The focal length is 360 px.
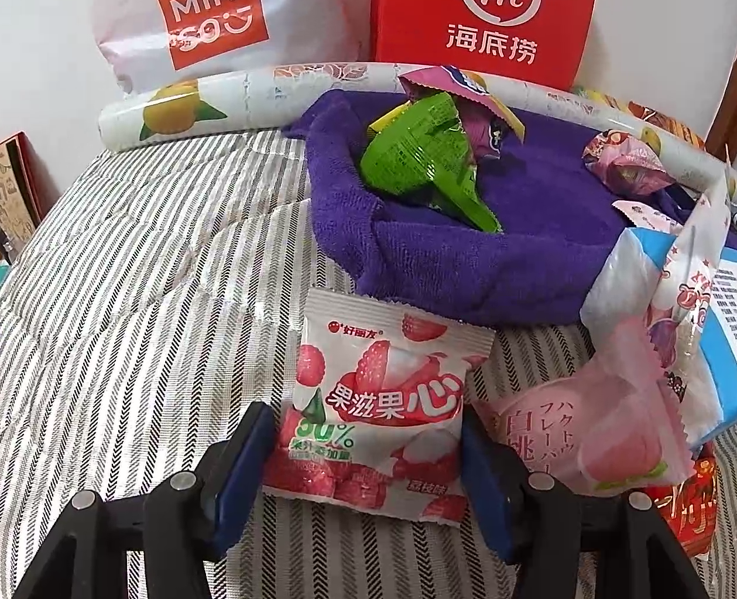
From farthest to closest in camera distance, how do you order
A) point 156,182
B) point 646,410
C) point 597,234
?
point 156,182
point 597,234
point 646,410

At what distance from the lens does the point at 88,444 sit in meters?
0.10

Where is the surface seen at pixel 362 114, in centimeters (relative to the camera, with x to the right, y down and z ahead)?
(-0.4, -14.4, 25.4)

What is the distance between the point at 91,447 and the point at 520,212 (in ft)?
0.85

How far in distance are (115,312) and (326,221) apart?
0.12 m

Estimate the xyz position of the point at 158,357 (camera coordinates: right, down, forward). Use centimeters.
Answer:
(-8.8, 2.4, 13.2)

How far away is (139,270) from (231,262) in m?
0.06

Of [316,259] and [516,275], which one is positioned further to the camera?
[316,259]

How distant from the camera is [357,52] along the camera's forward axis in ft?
1.02

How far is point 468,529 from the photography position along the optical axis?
9.5 centimetres

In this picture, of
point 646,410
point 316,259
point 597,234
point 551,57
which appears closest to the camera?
point 646,410

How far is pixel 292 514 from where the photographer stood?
9.7cm

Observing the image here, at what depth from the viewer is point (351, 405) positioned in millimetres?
103

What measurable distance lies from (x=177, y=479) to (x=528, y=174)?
283 mm

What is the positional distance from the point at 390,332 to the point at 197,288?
10.3 cm

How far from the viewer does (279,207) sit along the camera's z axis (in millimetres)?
205

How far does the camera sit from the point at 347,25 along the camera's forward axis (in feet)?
0.91

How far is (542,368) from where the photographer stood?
0.14 meters

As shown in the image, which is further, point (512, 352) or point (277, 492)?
point (512, 352)

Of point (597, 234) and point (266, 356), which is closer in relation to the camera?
point (266, 356)

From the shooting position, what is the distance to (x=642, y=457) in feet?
0.23

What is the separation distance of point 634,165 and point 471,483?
0.27m

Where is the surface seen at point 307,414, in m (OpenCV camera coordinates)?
(-0.019, 0.035, 0.104)
